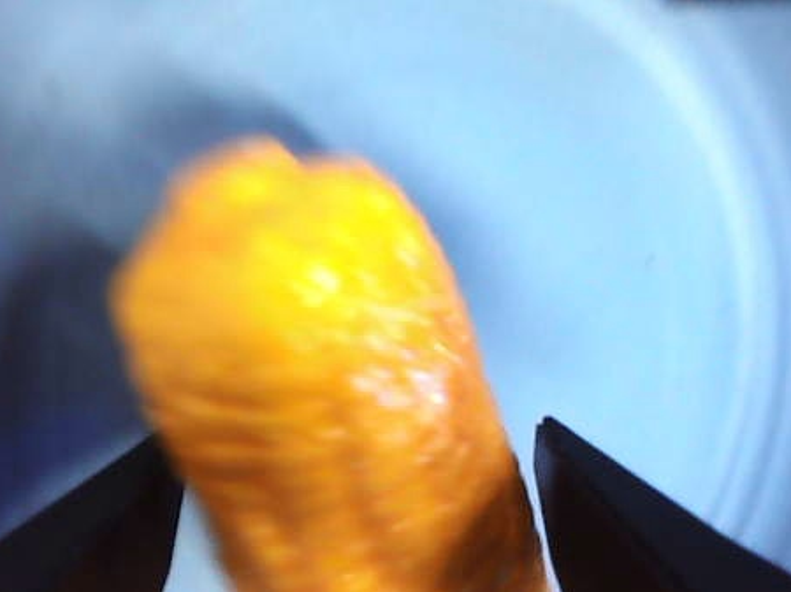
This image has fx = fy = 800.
In the direction the gripper is pointing, how far off is the light-blue plate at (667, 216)?
=> 8.3 centimeters
For alignment with the light-blue plate, would you move the gripper left or right?
=> Right
Is 1 centimeter more than the distance from the fingertips to the glossy orange-yellow corn?
=> No
wrist view, how much up or down to line the jaws with the light-blue plate?
=> Up: 1.0 centimeters
